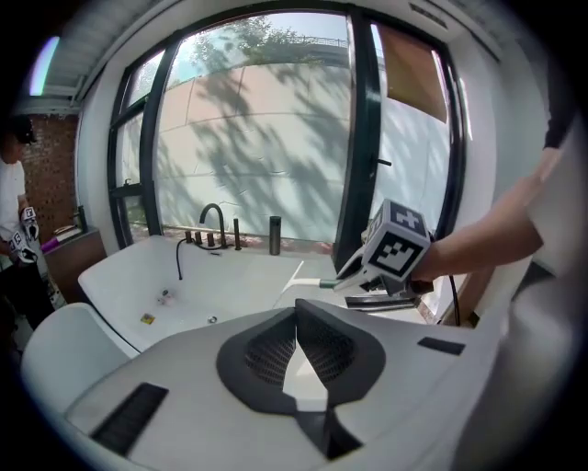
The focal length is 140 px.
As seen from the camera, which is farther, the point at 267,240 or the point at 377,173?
the point at 267,240

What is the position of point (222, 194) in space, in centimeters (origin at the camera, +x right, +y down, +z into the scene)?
(-50.5, -27.6, 87.3)

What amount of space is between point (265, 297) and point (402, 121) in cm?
145.6

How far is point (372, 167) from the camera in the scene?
27.83 inches

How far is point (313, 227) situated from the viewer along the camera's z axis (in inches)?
35.98

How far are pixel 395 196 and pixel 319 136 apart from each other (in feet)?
2.016

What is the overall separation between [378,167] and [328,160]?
31.1cm

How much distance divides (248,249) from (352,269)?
0.711 m

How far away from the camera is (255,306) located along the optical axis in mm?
866

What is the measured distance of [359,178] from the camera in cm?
72.9

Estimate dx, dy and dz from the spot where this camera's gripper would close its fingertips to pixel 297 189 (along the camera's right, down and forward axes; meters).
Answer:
(-0.001, -0.337, 0.728)

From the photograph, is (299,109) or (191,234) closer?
(299,109)

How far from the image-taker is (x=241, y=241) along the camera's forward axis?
0.916 metres

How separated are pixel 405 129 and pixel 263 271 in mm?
1294

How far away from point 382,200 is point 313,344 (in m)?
0.943

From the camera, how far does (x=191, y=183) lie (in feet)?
2.796

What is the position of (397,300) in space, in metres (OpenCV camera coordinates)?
(1.029, 0.670, 1.150)

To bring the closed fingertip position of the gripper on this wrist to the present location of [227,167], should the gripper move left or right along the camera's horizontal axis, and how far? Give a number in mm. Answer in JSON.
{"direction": "left", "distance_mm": 462}

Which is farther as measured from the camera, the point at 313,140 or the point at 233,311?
the point at 233,311

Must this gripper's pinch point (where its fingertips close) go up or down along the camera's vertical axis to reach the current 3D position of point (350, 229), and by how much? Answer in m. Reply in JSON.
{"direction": "up", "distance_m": 0.085}

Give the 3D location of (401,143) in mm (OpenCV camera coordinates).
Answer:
(664, -574, 660)

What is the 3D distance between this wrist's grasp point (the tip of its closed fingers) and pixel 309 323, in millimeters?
23

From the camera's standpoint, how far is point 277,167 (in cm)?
80.1

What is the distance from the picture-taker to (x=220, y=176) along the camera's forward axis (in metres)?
0.832

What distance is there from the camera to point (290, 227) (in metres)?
0.924
